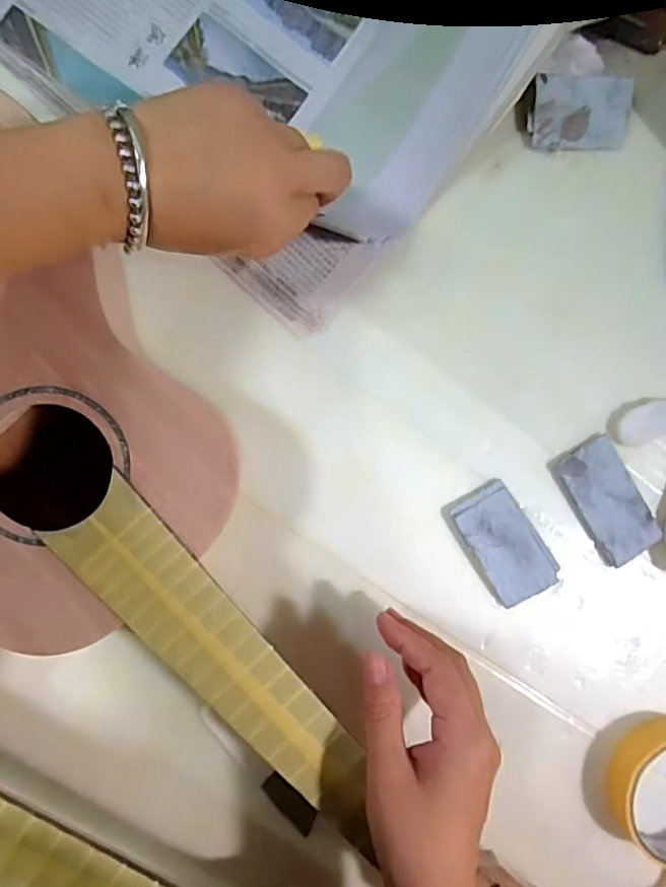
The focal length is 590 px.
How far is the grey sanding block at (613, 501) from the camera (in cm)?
38.3
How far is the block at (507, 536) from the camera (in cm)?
37.3
